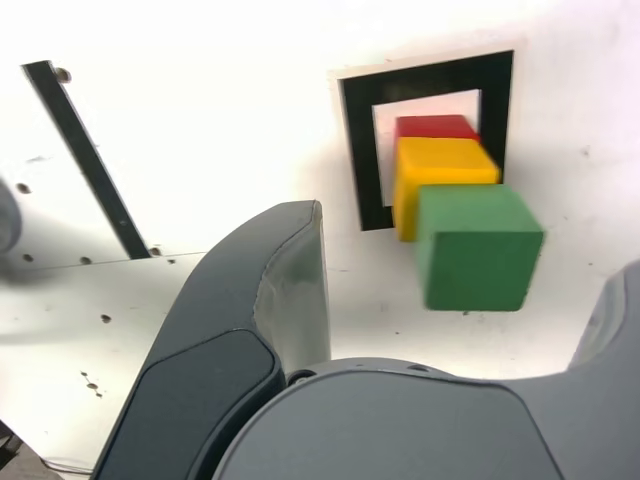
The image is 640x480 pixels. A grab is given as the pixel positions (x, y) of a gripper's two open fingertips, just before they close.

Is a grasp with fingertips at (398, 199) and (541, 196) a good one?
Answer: Yes

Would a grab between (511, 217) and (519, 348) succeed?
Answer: No

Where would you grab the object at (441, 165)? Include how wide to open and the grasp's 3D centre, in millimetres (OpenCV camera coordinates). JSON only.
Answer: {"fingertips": [[376, 272], [564, 176]], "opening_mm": 87, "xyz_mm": [63, -5, 170]}

